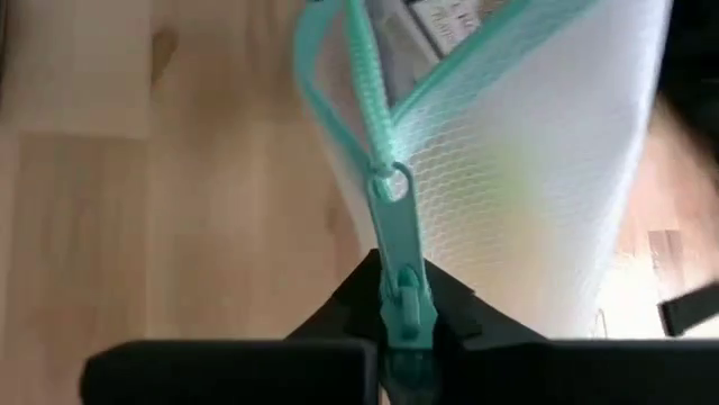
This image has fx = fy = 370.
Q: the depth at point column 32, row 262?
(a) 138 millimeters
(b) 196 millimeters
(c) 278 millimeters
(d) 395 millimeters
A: (a)
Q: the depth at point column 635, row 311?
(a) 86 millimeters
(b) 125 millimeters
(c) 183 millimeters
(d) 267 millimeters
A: (d)
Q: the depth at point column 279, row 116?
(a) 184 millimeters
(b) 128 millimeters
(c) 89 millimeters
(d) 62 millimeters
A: (a)
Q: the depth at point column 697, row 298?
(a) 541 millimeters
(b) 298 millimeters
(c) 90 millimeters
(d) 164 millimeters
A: (b)
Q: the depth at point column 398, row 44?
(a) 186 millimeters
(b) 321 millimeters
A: (a)
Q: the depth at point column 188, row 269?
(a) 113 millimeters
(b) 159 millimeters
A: (b)
